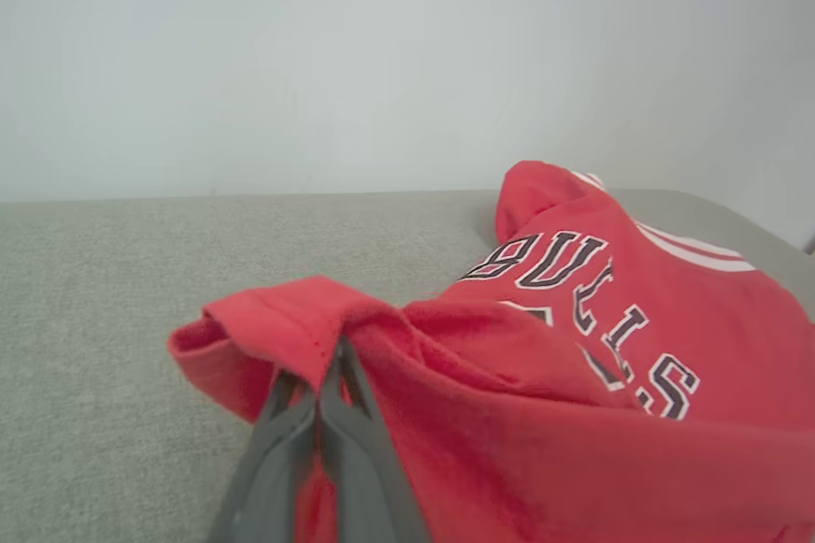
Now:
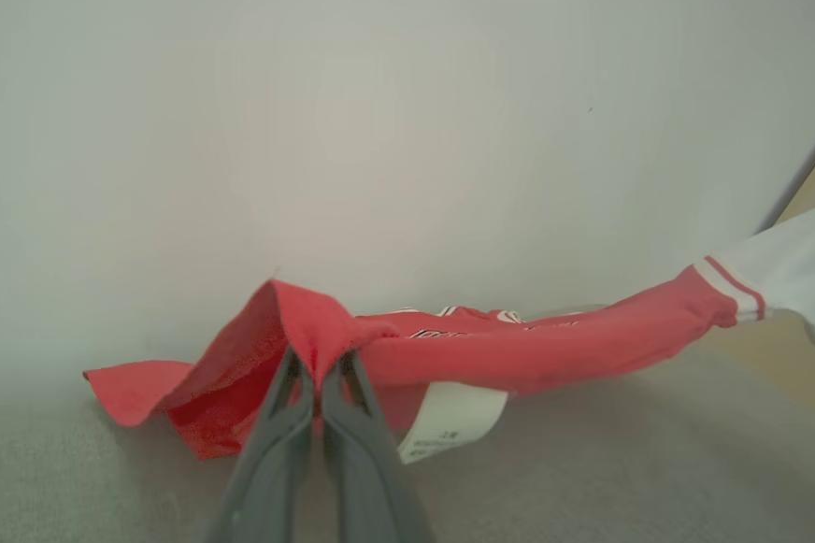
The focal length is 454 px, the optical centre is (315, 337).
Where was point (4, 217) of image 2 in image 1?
[98, 26]
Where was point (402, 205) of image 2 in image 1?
[458, 31]
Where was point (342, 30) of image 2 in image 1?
out of view
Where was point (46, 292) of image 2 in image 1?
[132, 101]
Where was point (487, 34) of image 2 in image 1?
out of view
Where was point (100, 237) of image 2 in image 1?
[174, 50]
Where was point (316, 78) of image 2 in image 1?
out of view
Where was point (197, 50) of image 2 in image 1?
out of view
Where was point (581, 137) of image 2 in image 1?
out of view
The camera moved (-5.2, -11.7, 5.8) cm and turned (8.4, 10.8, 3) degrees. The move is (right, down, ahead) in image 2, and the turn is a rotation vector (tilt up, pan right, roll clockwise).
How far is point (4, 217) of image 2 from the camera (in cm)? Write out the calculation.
Same point in image 1: (98, 26)
Lens distortion: too large to triangulate
Estimated depth ≈ 31.5 cm
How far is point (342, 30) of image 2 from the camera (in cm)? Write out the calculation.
Same point in image 1: out of view, so can't triangulate
Estimated depth ≈ 35.7 cm
